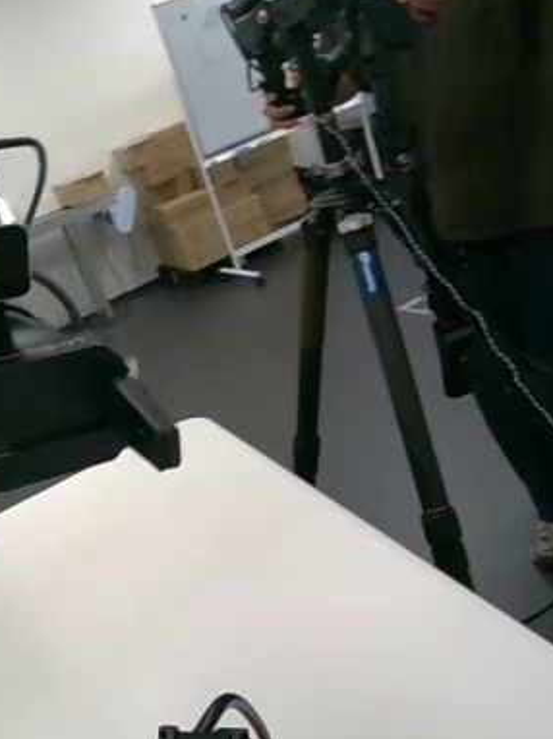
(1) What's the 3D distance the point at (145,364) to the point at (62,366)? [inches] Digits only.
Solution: 154.0
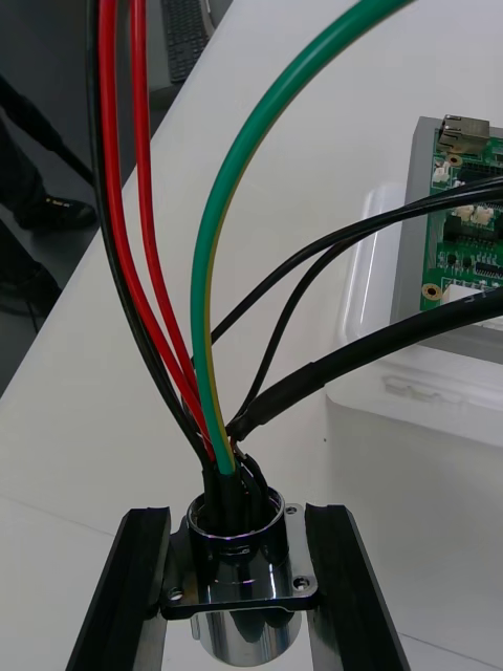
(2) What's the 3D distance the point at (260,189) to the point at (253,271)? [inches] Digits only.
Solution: 4.3
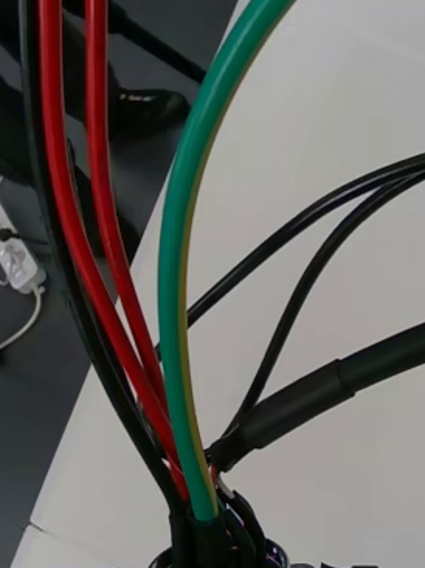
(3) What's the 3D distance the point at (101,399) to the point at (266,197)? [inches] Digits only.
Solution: 6.4
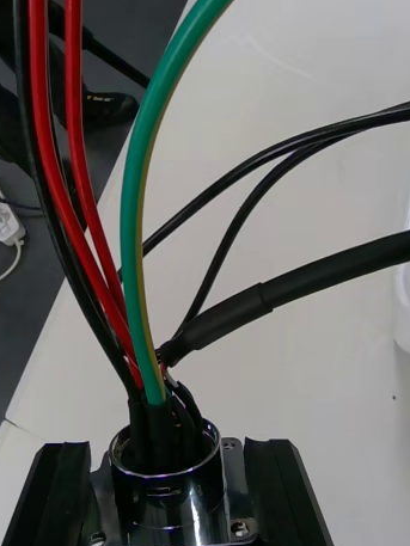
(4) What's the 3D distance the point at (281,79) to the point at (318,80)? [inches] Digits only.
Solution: 1.3
